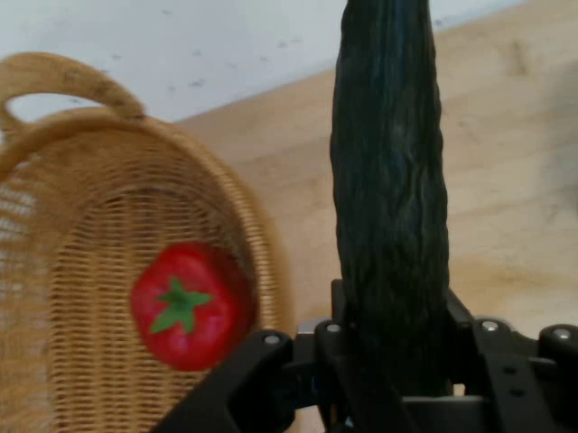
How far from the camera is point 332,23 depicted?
14.29 inches

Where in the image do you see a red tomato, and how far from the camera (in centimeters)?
(190, 305), 33.8 centimeters

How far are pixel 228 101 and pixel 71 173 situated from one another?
13.0 centimetres

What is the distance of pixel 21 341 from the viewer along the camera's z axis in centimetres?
42.3

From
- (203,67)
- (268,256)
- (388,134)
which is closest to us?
(388,134)

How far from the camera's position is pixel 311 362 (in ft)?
0.443

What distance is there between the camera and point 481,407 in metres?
0.108

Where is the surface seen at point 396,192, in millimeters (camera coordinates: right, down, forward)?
(26, -6, 136)

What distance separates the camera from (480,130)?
0.335 metres

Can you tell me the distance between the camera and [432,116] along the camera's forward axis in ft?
0.445

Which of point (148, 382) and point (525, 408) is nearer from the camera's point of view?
point (525, 408)

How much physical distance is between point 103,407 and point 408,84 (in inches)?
14.61

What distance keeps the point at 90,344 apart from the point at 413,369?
0.334 m

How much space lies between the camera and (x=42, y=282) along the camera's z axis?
0.426m

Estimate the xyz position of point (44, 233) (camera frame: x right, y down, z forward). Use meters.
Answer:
(-0.188, 0.013, 0.423)

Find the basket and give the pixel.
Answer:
(81,271)

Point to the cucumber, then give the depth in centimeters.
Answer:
(389, 181), 13.6 centimeters

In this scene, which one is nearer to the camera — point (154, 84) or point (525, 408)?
point (525, 408)

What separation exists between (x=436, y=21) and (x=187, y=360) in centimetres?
26.2

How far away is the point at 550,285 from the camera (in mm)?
319
